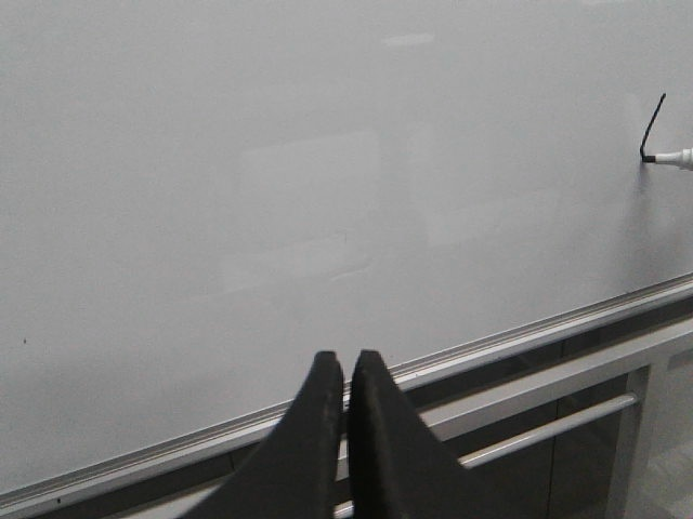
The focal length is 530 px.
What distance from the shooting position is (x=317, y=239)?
11.31 inches

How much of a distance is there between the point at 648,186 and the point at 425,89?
0.185 m

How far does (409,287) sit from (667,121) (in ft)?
0.646

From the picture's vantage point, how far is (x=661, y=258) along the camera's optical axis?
0.392m

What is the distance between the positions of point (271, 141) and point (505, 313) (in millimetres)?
198

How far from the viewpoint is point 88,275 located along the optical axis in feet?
0.833

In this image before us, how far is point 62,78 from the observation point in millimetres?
221

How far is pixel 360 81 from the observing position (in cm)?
26.3

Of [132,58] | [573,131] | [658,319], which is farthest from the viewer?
[658,319]

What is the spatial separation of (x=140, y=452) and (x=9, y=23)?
8.79 inches

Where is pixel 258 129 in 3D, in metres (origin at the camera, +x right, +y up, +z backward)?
(-0.042, 0.052, -0.255)

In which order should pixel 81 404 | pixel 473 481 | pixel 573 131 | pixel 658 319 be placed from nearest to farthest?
pixel 473 481 < pixel 81 404 < pixel 573 131 < pixel 658 319

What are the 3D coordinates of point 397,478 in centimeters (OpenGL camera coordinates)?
(0.7, -3.1, -6.9)

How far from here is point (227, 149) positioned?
0.254 metres

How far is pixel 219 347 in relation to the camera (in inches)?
11.51

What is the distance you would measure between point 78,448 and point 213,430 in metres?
0.070

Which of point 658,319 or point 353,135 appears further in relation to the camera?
point 658,319

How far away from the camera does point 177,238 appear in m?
0.261

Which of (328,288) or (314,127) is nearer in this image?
(314,127)

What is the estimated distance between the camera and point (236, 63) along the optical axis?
24.1 centimetres

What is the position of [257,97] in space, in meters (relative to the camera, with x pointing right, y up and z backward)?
(-0.042, 0.065, -0.249)

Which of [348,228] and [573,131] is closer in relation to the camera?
[348,228]

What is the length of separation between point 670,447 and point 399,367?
345mm
